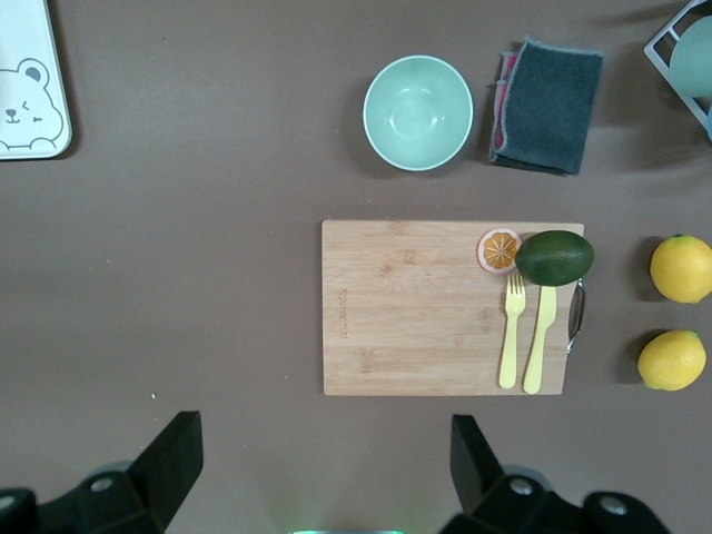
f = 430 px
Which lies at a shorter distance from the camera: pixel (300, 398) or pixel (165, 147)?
Pixel (165, 147).
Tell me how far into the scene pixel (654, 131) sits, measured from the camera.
0.522 meters.
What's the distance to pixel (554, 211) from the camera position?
0.544 meters.
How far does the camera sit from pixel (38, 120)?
0.511 meters.
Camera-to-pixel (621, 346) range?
0.586 meters.
